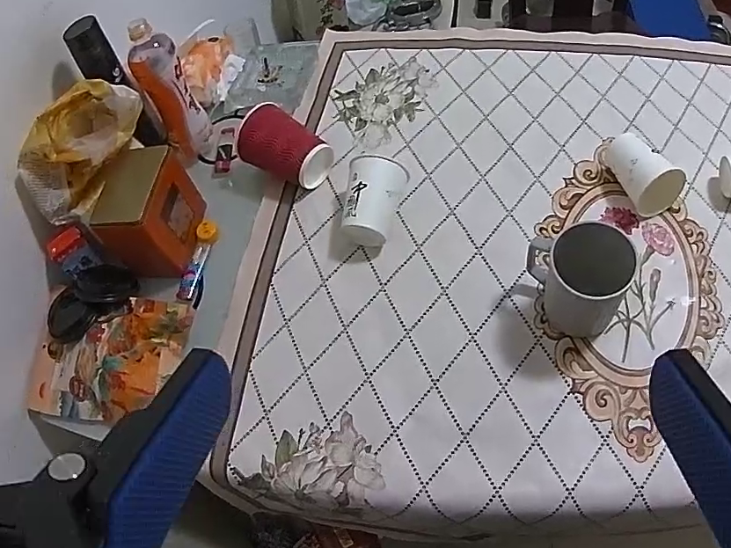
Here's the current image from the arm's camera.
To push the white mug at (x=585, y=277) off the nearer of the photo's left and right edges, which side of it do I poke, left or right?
left
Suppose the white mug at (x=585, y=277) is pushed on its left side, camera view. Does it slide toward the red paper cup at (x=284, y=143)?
no
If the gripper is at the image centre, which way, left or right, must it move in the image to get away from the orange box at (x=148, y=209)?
right
